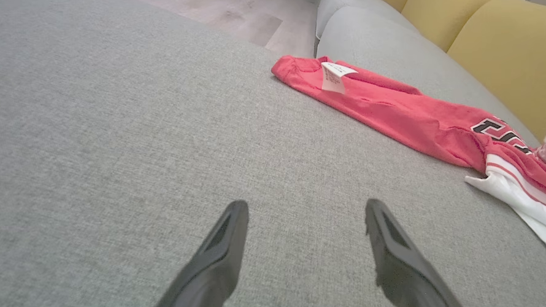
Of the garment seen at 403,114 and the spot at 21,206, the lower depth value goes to the spot at 21,206.
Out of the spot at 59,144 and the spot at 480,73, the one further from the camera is the spot at 480,73.
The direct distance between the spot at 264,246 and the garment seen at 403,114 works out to 20.4 cm.
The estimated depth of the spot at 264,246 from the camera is 15.4 cm.
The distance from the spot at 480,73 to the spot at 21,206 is 142.3 cm.
